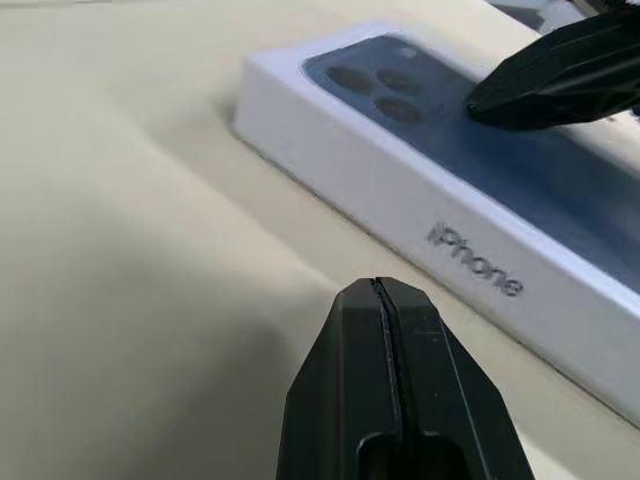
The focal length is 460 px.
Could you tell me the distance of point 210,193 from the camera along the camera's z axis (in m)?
0.130

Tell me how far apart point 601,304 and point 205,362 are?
90 mm

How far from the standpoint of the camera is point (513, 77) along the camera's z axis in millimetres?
146

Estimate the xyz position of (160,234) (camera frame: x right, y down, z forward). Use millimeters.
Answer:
(-39, -1, 114)

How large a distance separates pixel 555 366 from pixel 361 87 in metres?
0.097

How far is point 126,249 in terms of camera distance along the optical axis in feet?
0.352

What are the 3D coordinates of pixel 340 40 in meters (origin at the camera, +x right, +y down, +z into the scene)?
(0.007, -0.068, 0.156)

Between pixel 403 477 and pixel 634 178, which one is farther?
pixel 634 178

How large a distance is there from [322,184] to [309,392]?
0.077 metres

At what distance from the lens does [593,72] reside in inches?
5.43

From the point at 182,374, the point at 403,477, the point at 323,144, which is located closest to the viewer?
the point at 403,477

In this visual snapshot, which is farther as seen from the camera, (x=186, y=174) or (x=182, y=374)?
(x=186, y=174)

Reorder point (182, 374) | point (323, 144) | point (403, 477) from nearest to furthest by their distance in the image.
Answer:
1. point (403, 477)
2. point (182, 374)
3. point (323, 144)

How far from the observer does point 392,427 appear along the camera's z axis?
0.056 metres

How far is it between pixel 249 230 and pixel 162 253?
25 mm

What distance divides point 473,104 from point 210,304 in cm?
10.7

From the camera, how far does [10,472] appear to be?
7.4 cm

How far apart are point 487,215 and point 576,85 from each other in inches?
2.56

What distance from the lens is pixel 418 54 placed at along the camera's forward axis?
0.173 metres

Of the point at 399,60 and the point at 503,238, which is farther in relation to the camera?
the point at 399,60

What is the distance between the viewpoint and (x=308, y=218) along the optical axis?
0.136m

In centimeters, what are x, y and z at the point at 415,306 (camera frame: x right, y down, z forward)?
(1.6, 1.1, 7.6)

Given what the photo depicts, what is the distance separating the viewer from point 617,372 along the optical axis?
4.24 inches
